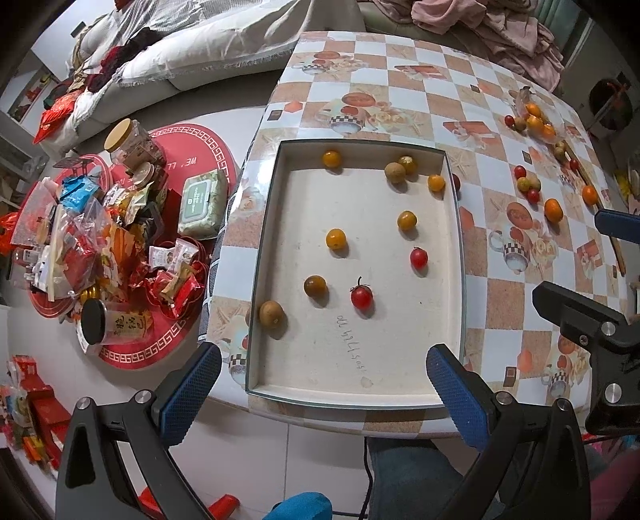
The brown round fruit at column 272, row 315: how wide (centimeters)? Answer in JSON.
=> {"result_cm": 2.6}
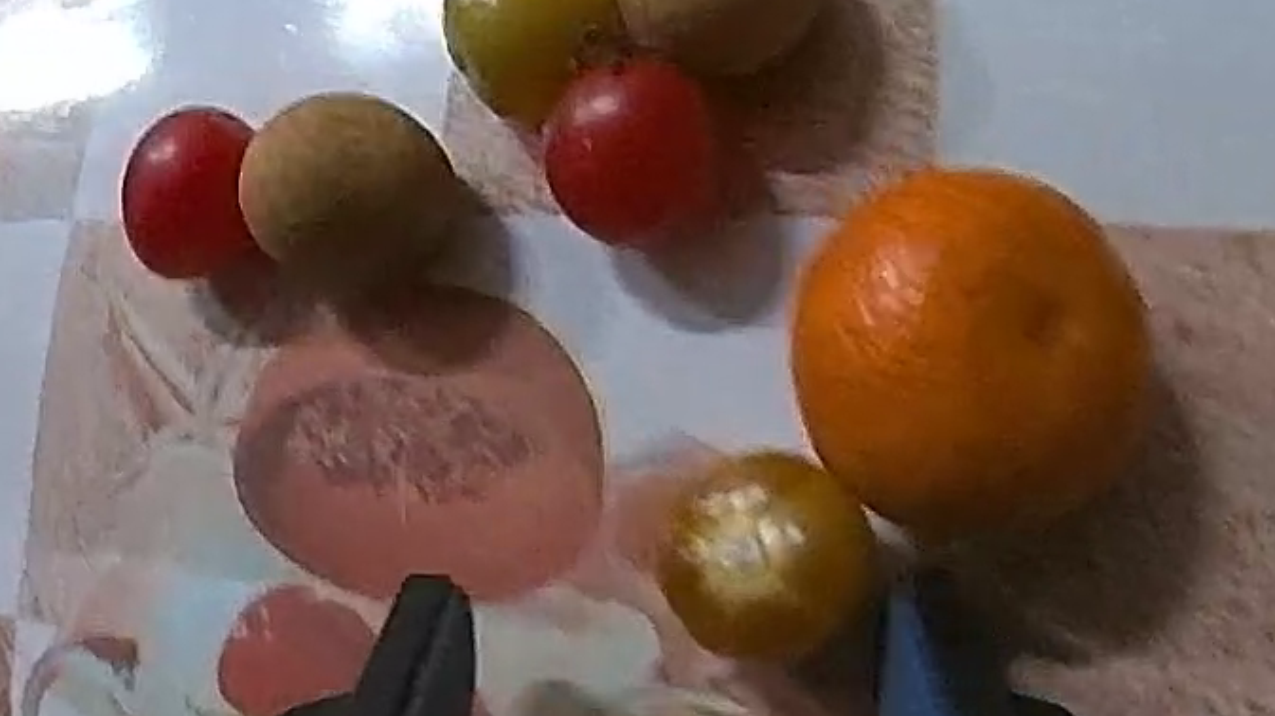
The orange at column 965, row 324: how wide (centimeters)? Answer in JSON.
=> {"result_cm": 3.5}
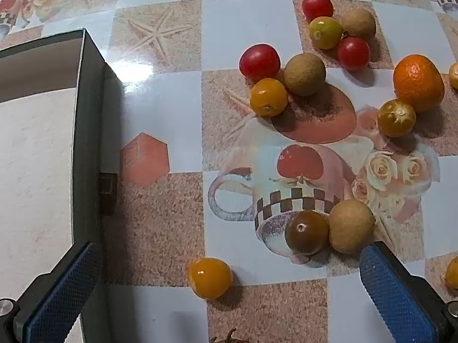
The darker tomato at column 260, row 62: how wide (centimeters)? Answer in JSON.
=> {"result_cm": 2.5}
